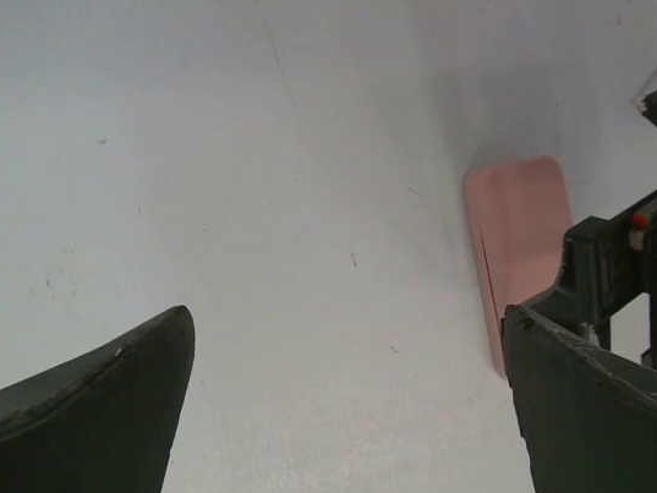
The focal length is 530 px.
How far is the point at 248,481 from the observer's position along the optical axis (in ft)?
1.136

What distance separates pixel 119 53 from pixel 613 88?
1.238 feet

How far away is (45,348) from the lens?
1.041 feet

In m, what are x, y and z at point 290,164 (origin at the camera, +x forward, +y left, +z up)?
(0.356, 0.025, 0.055)

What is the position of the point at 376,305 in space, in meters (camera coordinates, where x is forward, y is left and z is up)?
(0.370, -0.034, -0.041)

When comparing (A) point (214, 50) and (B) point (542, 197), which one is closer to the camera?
(A) point (214, 50)

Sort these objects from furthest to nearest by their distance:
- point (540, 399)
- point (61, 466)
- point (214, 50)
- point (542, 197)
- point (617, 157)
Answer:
point (617, 157) → point (542, 197) → point (214, 50) → point (540, 399) → point (61, 466)

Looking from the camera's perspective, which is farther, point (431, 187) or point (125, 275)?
point (431, 187)

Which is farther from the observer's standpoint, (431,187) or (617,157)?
(617,157)

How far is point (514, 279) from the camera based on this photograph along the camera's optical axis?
366 mm

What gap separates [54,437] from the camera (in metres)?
0.081

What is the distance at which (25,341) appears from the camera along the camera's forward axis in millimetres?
315

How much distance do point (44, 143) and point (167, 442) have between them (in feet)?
0.837

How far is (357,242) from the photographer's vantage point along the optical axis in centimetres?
36.7

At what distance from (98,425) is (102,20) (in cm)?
30.5

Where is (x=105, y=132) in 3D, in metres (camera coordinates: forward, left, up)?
(0.328, 0.136, 0.069)

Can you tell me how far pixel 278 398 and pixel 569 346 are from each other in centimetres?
27.3

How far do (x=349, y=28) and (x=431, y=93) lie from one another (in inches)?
2.92

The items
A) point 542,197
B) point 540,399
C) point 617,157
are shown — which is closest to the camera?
point 540,399

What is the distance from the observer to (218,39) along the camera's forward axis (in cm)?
34.5

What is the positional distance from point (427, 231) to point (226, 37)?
0.190m

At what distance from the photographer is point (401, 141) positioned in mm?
377

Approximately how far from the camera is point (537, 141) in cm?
40.6
